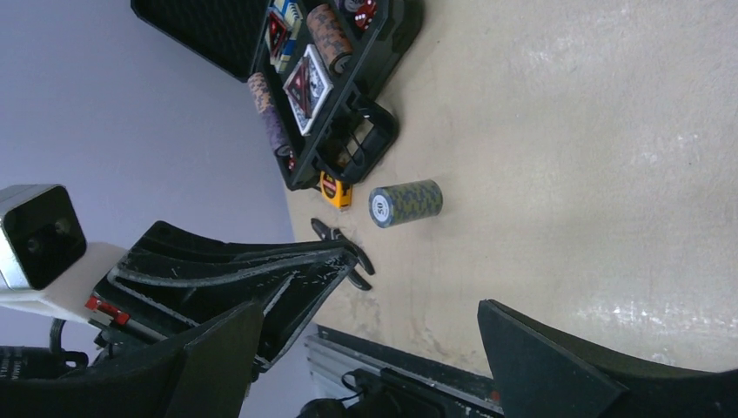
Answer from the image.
- Say which is nearer to the lens: the spot at pixel <43, 116> or the spot at pixel <106, 307>.
- That would be the spot at pixel <106, 307>.
- Say which is nearer to the lens: the spot at pixel <63, 259> or the spot at pixel <589, 137>.
- That would be the spot at pixel <63, 259>.
- Say which is nearer to the lens: the spot at pixel <491, 393> or the spot at pixel <271, 258>.
- That would be the spot at pixel <271, 258>.
- Please give distance of the spot at pixel <43, 116> from the spot at pixel <106, 307>.
- It's about 21.8 inches.
- how far is it the spot at pixel <63, 259> to the spot at pixel <589, 137>
- I get 12.9 inches.
